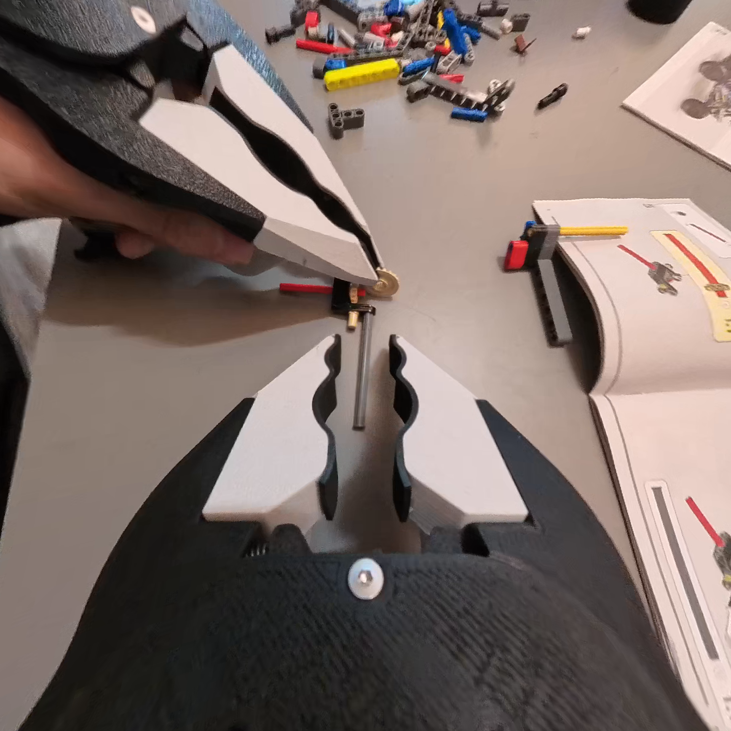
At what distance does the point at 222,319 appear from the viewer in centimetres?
16.6

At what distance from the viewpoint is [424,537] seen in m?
0.133

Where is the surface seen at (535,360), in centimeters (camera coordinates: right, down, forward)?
(9.0, -0.3, 16.3)

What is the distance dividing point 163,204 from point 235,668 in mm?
117

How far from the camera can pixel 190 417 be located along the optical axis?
15.0cm

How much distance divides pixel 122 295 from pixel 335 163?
15.2 cm

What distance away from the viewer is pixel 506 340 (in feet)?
0.546

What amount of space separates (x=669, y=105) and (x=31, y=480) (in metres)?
0.453

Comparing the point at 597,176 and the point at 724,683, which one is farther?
the point at 597,176

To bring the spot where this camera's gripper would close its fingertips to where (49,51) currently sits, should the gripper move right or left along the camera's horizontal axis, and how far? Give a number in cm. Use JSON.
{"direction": "left", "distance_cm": 7.9}

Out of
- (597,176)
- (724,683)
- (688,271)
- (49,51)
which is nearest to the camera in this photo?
(49,51)

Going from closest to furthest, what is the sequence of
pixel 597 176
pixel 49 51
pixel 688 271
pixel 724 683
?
1. pixel 49 51
2. pixel 724 683
3. pixel 688 271
4. pixel 597 176

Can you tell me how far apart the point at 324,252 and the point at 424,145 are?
0.463 feet

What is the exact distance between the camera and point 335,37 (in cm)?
24.1

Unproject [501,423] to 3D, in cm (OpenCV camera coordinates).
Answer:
(3.8, 1.6, 8.5)

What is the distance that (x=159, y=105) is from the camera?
3.65 inches

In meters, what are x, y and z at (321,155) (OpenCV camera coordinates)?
(-0.019, -0.092, 0.135)

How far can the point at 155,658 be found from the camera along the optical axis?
0.042 meters

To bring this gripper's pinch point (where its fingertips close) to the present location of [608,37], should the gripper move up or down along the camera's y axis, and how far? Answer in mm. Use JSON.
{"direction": "up", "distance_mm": 253}

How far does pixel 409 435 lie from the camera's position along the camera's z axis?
3.19 inches

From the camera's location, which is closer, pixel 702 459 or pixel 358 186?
pixel 702 459

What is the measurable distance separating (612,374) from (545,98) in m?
0.206

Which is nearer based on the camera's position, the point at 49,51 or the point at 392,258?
the point at 49,51

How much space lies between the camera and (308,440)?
0.079 m

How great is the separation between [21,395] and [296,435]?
207 millimetres

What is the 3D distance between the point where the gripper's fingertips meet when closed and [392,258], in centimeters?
5.9

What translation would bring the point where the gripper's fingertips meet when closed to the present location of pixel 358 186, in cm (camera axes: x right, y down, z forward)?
(-0.5, -10.0, 4.4)
